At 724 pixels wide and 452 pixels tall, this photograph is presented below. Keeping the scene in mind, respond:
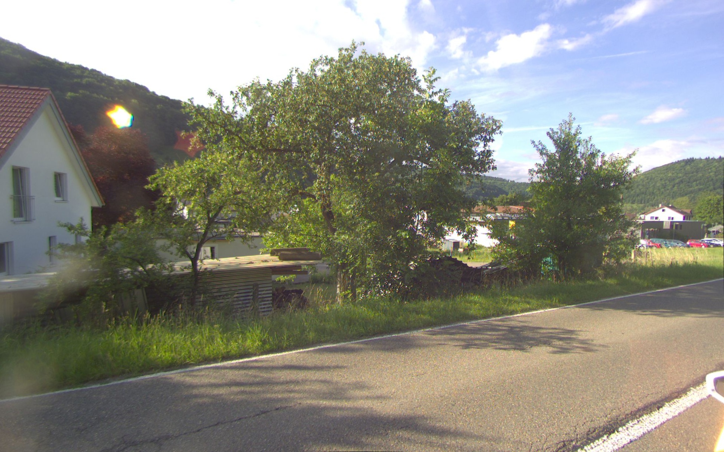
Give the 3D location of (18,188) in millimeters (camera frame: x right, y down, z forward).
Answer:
(-14453, -1596, 15503)

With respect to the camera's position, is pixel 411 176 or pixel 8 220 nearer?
pixel 411 176

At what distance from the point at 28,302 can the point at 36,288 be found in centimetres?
36

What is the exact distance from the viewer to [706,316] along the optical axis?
653 centimetres

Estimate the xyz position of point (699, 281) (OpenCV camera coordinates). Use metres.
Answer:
(9.78, 1.50, 10.85)

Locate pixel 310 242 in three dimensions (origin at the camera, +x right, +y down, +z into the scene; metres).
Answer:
(-1.83, 0.45, 12.48)

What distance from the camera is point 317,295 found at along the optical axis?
14334 mm

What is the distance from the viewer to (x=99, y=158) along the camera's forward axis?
25.3 metres

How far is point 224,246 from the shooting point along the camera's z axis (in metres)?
16.3

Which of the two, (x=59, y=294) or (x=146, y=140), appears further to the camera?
(x=146, y=140)

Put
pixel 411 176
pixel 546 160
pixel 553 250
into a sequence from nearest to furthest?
pixel 411 176 < pixel 553 250 < pixel 546 160

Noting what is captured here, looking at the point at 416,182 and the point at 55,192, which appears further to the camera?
the point at 55,192

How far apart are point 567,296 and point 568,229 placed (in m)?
4.10

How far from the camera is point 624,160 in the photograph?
11.7 m

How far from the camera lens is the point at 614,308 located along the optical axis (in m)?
7.05

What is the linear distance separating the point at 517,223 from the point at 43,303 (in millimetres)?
13717

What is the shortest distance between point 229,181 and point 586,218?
11.7 m

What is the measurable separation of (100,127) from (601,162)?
3202 cm

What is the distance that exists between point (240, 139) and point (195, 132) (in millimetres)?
1283

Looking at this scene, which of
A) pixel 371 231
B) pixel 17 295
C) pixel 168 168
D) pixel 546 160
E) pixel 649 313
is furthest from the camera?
pixel 546 160

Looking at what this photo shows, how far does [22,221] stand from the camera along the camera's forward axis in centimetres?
1528

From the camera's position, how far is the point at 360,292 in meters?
8.65

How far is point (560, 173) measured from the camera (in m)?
12.9
